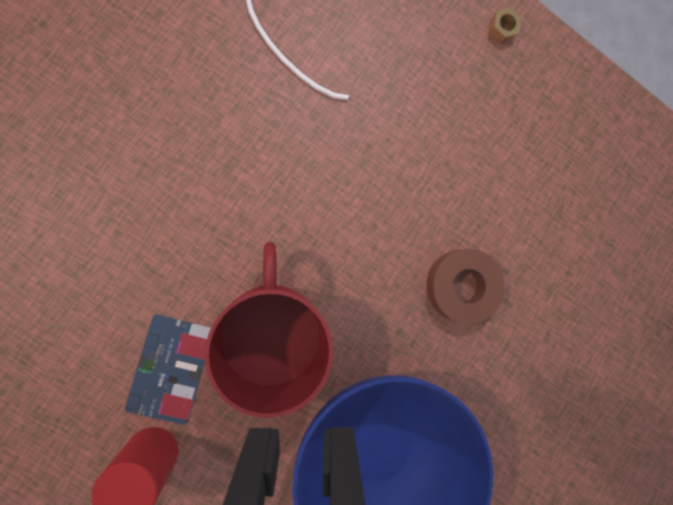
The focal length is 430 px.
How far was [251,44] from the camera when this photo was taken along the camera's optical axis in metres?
0.39

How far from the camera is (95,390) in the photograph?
0.37 metres

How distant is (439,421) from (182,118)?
0.35 m

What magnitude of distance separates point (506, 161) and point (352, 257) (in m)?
0.18

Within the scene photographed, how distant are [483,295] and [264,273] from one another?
20.5 cm

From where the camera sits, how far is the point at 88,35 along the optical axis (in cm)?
37.4

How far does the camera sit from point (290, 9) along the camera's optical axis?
400 mm

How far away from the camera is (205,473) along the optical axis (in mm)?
377

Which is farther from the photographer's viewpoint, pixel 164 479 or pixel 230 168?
pixel 230 168

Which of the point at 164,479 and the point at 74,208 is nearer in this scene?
the point at 164,479

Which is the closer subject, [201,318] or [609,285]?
[201,318]

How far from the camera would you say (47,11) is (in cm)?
37.0

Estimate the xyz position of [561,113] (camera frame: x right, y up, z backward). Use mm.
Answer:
(226, 140, -435)

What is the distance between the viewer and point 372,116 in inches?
16.05

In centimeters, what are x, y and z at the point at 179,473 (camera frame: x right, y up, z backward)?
(-13.6, -19.1, -37.3)

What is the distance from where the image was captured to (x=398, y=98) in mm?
412
